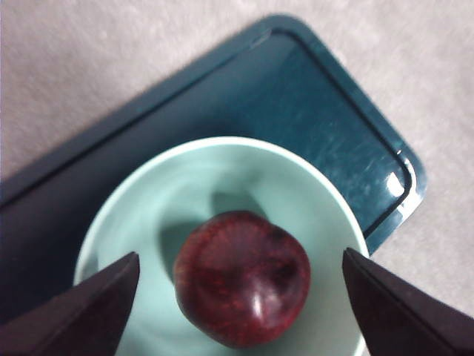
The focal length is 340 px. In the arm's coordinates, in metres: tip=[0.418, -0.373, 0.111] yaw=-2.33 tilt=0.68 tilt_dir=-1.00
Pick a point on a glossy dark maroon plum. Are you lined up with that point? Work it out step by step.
Glossy dark maroon plum: pixel (242, 270)
Where the gripper would land if lowered straight down: (236, 262)
Error right in the image: about 0.002 m
Error up in the image: about -0.004 m
Image right, in the arm's axes = (cos(yaw), sin(yaw)) = (cos(-2.33), sin(-2.33)) = (-0.688, -0.725)
Image up, in the arm's axes = (-sin(yaw), cos(yaw)) = (0.725, -0.688)
Move = error right * image right + error up * image up = 0.002 * (-0.688, -0.725) + (-0.004) * (0.725, -0.688) = (-0.004, 0.001) m
New position = tip + move = (0.418, -0.373) + (-0.004, 0.001) = (0.414, -0.372) m
Distance to move = sqrt((-0.004)^2 + 0.001^2) = 0.004 m
Lined up (within 0.02 m)? 0.004 < 0.02, so yes
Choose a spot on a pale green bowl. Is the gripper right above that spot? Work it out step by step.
Pale green bowl: pixel (200, 179)
Where the gripper would land if lowered straight down: (236, 262)
Error right in the image: about -0.014 m
Error up in the image: about 0.046 m
Image right, in the arm's axes = (cos(yaw), sin(yaw)) = (cos(-2.33), sin(-2.33)) = (-0.688, -0.725)
Image up, in the arm's axes = (-sin(yaw), cos(yaw)) = (0.725, -0.688)
Move = error right * image right + error up * image up = -0.014 * (-0.688, -0.725) + 0.046 * (0.725, -0.688) = (0.043, -0.021) m
New position = tip + move = (0.418, -0.373) + (0.043, -0.021) = (0.461, -0.394) m
Distance to move = sqrt(0.043^2 + (-0.021)^2) = 0.048 m
Lined up (within 0.02 m)? 0.048 >= 0.02, so no
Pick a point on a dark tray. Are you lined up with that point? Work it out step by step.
Dark tray: pixel (272, 85)
Where the gripper would land if lowered straight down: (236, 262)
Error right in the image: about 0.033 m
Error up in the image: about 0.119 m
Image right, in the arm's axes = (cos(yaw), sin(yaw)) = (cos(-2.33), sin(-2.33)) = (-0.688, -0.725)
Image up, in the arm's axes = (-sin(yaw), cos(yaw)) = (0.725, -0.688)
Move = error right * image right + error up * image up = 0.033 * (-0.688, -0.725) + 0.119 * (0.725, -0.688) = (0.064, -0.106) m
New position = tip + move = (0.418, -0.373) + (0.064, -0.106) = (0.482, -0.479) m
Distance to move = sqrt(0.064^2 + (-0.106)^2) = 0.124 m
Lined up (within 0.02 m)? 0.124 >= 0.02, so no
